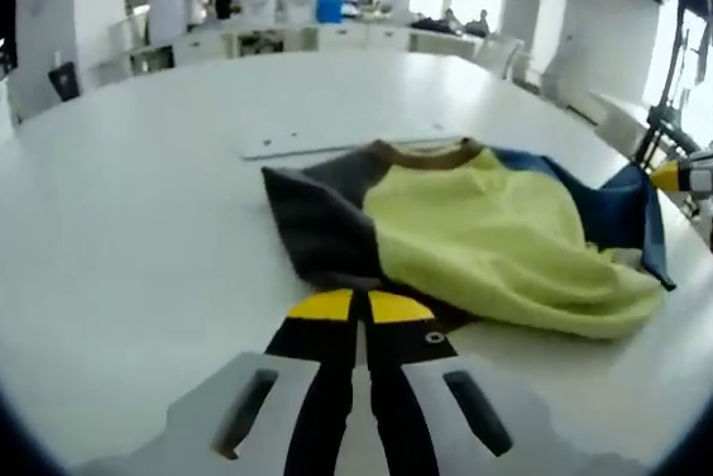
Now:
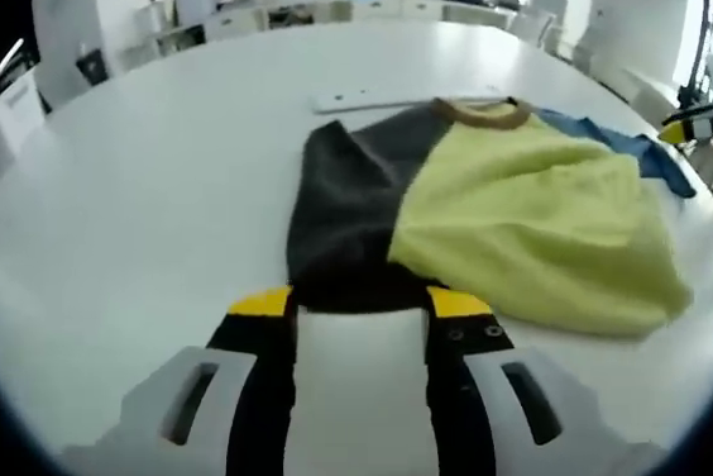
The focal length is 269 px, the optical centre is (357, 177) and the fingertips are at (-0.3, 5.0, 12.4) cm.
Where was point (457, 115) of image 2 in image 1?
[395, 158]
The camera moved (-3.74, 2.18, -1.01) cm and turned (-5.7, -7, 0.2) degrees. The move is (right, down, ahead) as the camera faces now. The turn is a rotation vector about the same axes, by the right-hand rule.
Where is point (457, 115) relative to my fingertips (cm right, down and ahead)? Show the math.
In image 1: (395, 158)
Lens distortion: too large to triangulate
Depth by eye ≈ 26.8 cm
Right of the camera ≈ 10.6 cm
Down from the camera ≈ -6.5 cm
Offset = (right, down, depth) - fingertips = (10.6, -6.5, 26.8) - (-0.3, 5.0, 12.4) = (10.9, -11.5, 14.4) cm
Is that point where the fingertips would close? no
